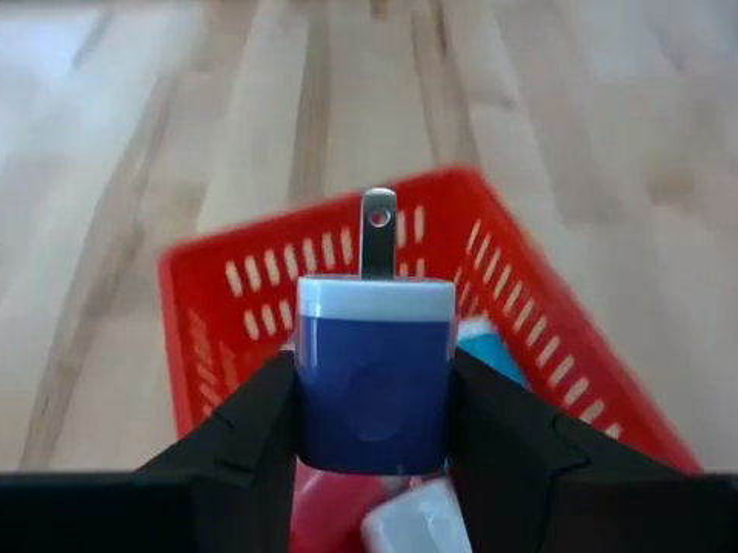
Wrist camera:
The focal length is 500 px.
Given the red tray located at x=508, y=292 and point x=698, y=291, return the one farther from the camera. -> Point x=698, y=291 sits farther back.
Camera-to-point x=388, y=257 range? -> Approximately 0.089 m.
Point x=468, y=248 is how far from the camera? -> It's about 0.182 m away.
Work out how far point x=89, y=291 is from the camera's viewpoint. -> Point x=89, y=291 sits about 0.219 m away.
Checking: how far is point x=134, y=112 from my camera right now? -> 0.300 m or so.
